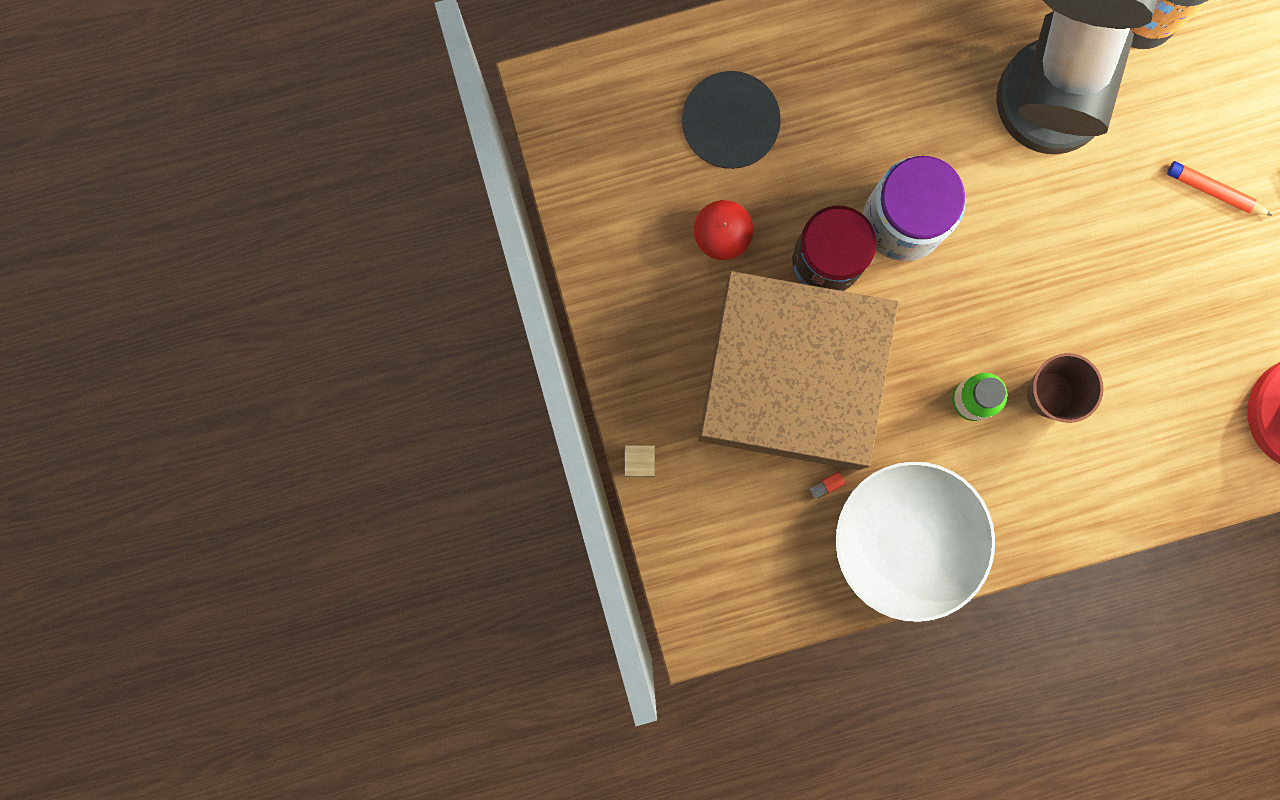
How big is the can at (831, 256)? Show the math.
True size ≈ 8.2 cm
Opposite edges: (817, 285), (854, 210)
Apparent size = √((854 − 817)² + (285 − 210)²) = 84 px
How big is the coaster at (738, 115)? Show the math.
True size ≈ 10.2 cm
Opposite edges: (687, 141), (774, 98)
Apparent size = √((774 − 687)² + (141 − 98)²) = 97 px
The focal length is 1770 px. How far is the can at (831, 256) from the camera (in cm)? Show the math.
Depth = focal length × true size ÷ apparent size = 1770 × 8.2 ÷ 84 = 172.8 cm
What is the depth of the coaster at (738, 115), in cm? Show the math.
Depth = focal length × true size ÷ apparent size = 1770 × 10.2 ÷ 97 = 186.1 cm
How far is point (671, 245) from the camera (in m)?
1.844
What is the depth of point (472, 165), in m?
2.475
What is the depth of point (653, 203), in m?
1.847
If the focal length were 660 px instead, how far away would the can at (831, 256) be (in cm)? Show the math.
Depth = focal length × true size ÷ apparent size = 660 × 8.2 ÷ 84 = 64.4 cm
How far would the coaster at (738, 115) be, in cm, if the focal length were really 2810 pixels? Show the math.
Depth = focal length × true size ÷ apparent size = 2810 × 10.2 ÷ 97 = 295.5 cm
